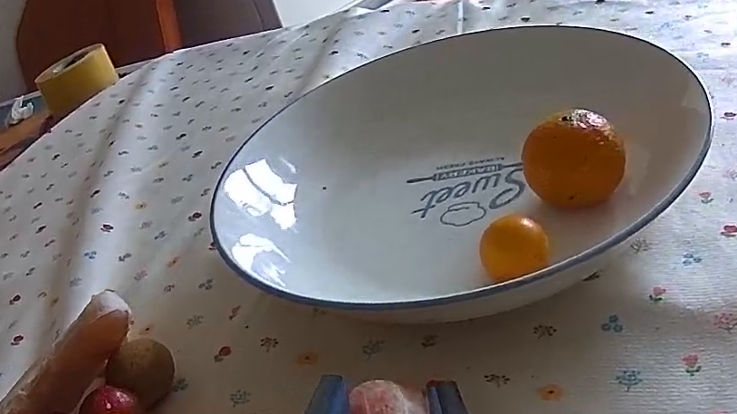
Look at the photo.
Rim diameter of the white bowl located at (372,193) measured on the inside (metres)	0.20 meters
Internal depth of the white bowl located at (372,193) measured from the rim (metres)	0.03 meters
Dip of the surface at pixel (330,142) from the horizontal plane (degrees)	41°
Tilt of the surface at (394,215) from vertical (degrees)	88°
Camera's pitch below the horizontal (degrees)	31°
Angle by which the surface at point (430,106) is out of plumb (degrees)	54°
